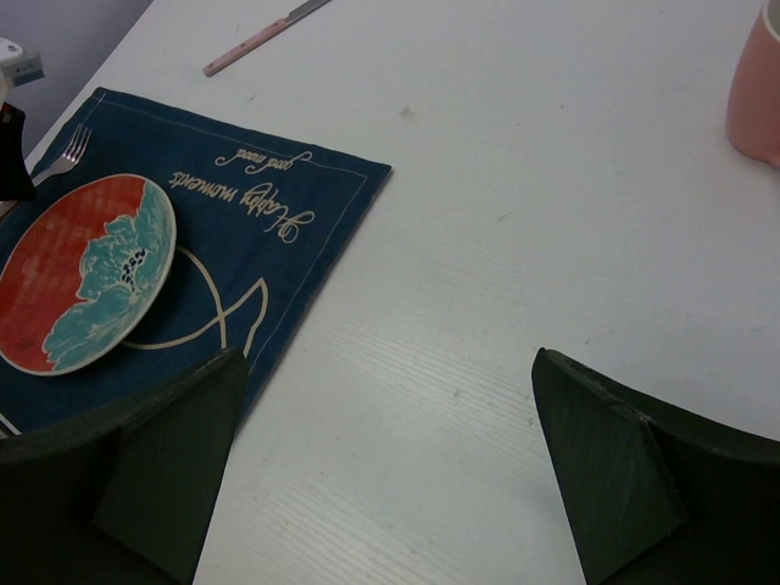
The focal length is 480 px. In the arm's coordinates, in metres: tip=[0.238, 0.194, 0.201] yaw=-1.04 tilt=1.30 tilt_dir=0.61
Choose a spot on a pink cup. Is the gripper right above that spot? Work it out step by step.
Pink cup: pixel (753, 100)
Where the gripper would land: (472, 441)
Offset right in the image ≈ 0.203 m
Offset up in the image ≈ 0.197 m
Image right, in the arm's axes = (cos(yaw), sin(yaw)) = (cos(-1.04), sin(-1.04)) = (0.506, -0.862)
Image up, in the arm's axes = (-sin(yaw), cos(yaw)) = (0.862, 0.506)
Move = offset right * image right + offset up * image up = 0.203 * (0.506, -0.862) + 0.197 * (0.862, 0.506) = (0.273, -0.075) m
New position = tip + move = (0.238, 0.194) + (0.273, -0.075) = (0.511, 0.119) m
Length of the move = sqrt(0.273^2 + (-0.075)^2) = 0.283 m
Lined up (within 0.02 m)? 0.283 >= 0.02, so no
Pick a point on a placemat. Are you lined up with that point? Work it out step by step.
Placemat: pixel (269, 207)
Where the gripper would land: (472, 441)
Offset right in the image ≈ -0.175 m
Offset up in the image ≈ 0.219 m
Image right, in the arm's axes = (cos(yaw), sin(yaw)) = (cos(-1.04), sin(-1.04)) = (0.506, -0.862)
Image up, in the arm's axes = (-sin(yaw), cos(yaw)) = (0.862, 0.506)
Move = offset right * image right + offset up * image up = -0.175 * (0.506, -0.862) + 0.219 * (0.862, 0.506) = (0.100, 0.262) m
New position = tip + move = (0.238, 0.194) + (0.100, 0.262) = (0.338, 0.456) m
Length of the move = sqrt(0.100^2 + 0.262^2) = 0.280 m
Lined up (within 0.02 m)? 0.280 >= 0.02, so no
